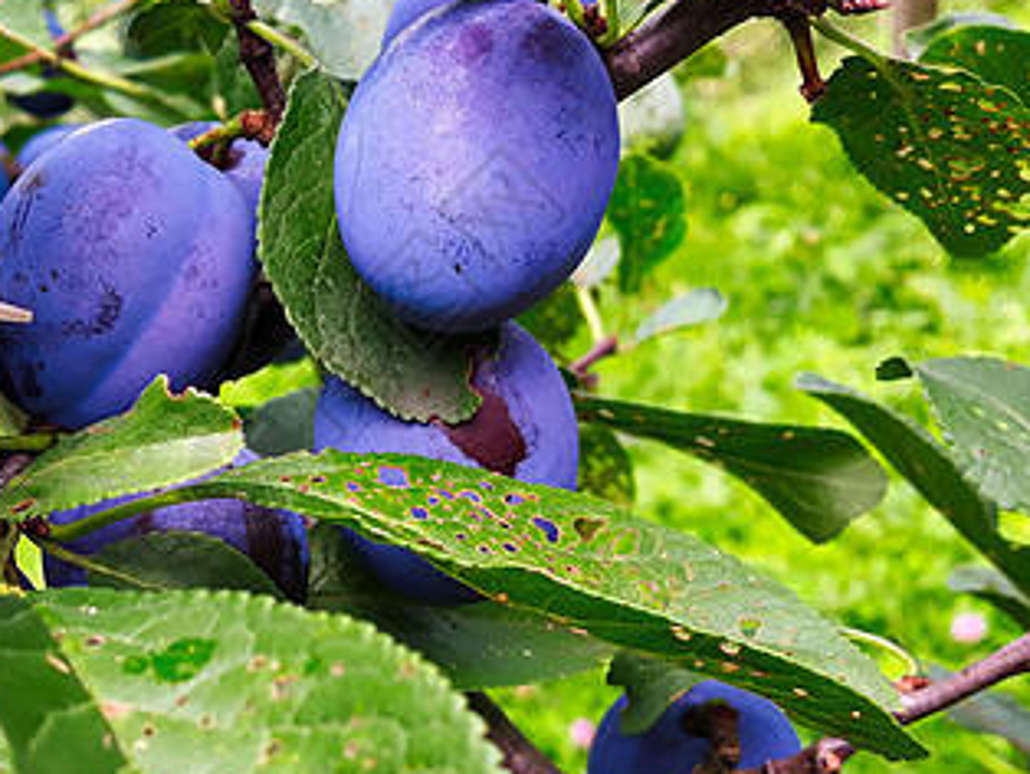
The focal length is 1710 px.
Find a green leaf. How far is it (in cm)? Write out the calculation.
Pixel: (592, 578)
Edges: (211, 480), (920, 749)
Apparent span = sqrt((920 - 211)^2 + (749 - 480)^2) = 758 px
Real span: about 8.2 cm
Distance from the camera = focal length * real span / apparent span = 1710 * 8.2 / 758 = 18.5 cm
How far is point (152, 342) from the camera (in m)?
0.224
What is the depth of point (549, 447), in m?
0.232
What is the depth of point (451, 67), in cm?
21.2
